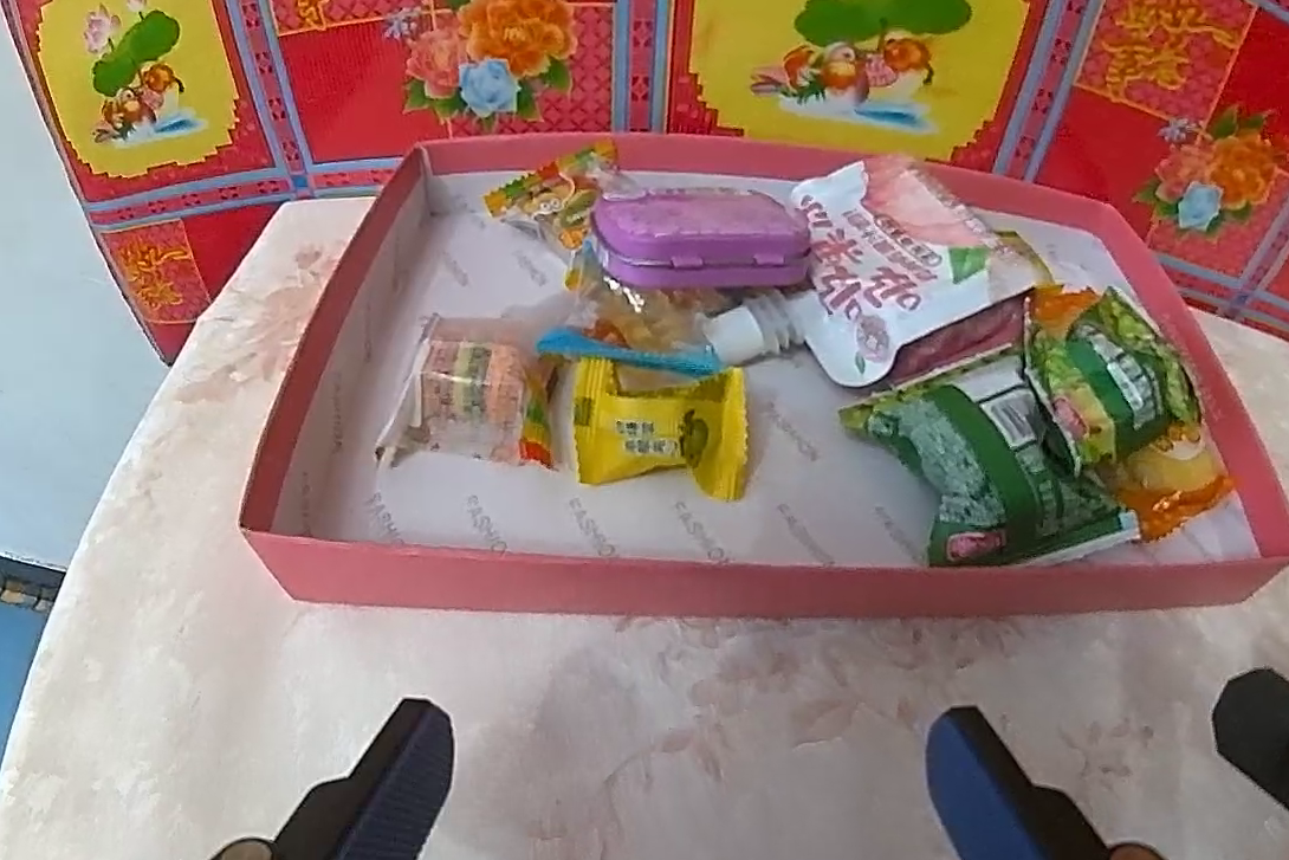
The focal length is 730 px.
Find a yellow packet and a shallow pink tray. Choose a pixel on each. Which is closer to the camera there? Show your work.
Yellow packet: at (656, 438), depth ≈ 17.2 cm
Shallow pink tray: at (749, 582), depth ≈ 14.7 cm
Comparison: 14.7 < 17.2
Answer: shallow pink tray
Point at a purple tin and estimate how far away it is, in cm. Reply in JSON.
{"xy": [701, 245], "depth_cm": 17.6}
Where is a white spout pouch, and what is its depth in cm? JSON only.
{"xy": [874, 271], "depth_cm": 19.3}
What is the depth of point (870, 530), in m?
0.184
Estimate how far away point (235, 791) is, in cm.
13.2
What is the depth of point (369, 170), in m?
0.253
